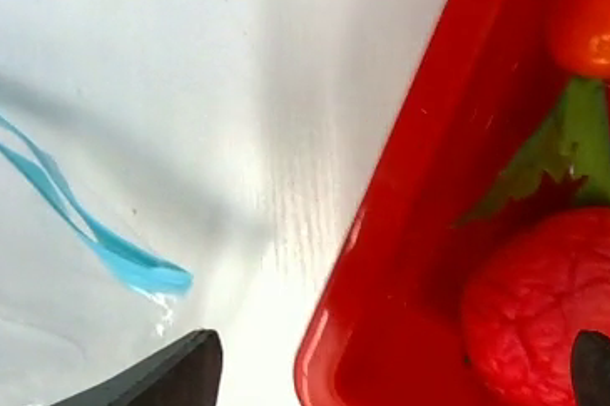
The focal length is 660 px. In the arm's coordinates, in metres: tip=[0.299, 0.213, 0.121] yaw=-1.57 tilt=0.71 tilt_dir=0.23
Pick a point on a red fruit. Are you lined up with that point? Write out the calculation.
Red fruit: at (579, 273)
Where the gripper would land if lowered straight down: (447, 268)
Error right in the picture ~ 0.043 m
Error up in the picture ~ 0.009 m
Picture right, in the arm's axes = (cos(yaw), sin(yaw)) = (cos(-1.57), sin(-1.57)) = (0.001, -1.000)
Picture up, in the arm's axes = (-sin(yaw), cos(yaw)) = (1.000, 0.001)
Move = error right * picture right + error up * picture up = 0.043 * (0.001, -1.000) + 0.009 * (1.000, 0.001) = (0.009, -0.043) m
New position = tip + move = (0.299, 0.213) + (0.009, -0.043) = (0.308, 0.170) m
Distance to move = sqrt(0.009**2 + (-0.043)**2) = 0.044 m
Lined up (within 0.02 m)? 0.044 >= 0.02, so no
